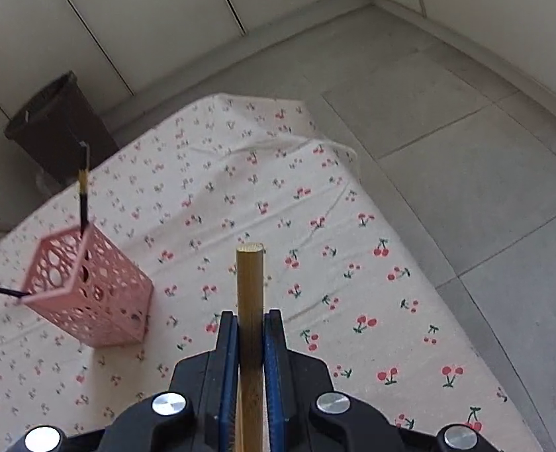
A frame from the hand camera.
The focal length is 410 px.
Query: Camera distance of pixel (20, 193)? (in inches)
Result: 40.8 inches
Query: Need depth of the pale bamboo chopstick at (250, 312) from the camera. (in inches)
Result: 4.5 inches
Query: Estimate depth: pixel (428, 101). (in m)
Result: 0.814 metres
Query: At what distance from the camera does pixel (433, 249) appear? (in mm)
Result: 599 millimetres
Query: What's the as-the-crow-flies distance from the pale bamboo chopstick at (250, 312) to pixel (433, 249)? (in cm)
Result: 54.5 centimetres
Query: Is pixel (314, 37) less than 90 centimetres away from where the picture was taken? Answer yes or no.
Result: no
